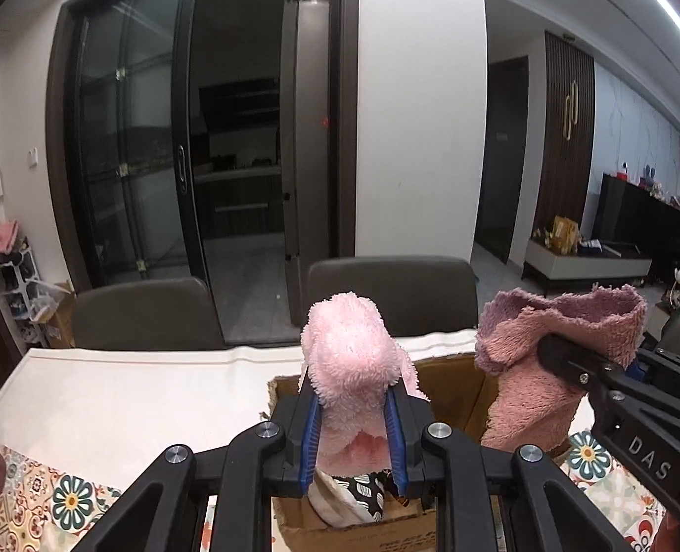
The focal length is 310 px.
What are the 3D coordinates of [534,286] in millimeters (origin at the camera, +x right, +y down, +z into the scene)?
(1702, 66, 2281)

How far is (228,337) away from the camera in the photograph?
5.663ft

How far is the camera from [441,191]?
1269 mm

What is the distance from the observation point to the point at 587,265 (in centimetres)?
197.5

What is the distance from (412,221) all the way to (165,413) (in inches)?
47.24

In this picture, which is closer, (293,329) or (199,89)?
(293,329)

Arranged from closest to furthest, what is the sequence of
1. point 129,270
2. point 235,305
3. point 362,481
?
point 362,481
point 129,270
point 235,305

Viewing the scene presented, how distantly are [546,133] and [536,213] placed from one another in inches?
27.99

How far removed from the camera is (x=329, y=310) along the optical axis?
11.8cm

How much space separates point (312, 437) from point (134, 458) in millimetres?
404

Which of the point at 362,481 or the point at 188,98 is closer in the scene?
the point at 362,481

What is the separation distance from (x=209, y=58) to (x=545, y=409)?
3.681 meters

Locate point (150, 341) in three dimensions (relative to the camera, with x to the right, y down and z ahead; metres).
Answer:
(-0.387, 0.126, 0.520)

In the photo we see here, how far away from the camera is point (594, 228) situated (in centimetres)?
222.0

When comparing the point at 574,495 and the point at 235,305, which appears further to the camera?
the point at 235,305

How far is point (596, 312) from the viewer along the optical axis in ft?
0.351

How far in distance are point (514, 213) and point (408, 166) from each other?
1983 millimetres

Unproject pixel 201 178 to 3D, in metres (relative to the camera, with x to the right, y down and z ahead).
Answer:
(-1.461, -1.043, 2.865)

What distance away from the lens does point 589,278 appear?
2.049 meters

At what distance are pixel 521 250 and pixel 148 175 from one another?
2.858 m

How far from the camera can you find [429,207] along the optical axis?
4.259ft

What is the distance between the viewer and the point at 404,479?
0.196 ft

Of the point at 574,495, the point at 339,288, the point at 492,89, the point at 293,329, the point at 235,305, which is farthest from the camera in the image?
the point at 492,89
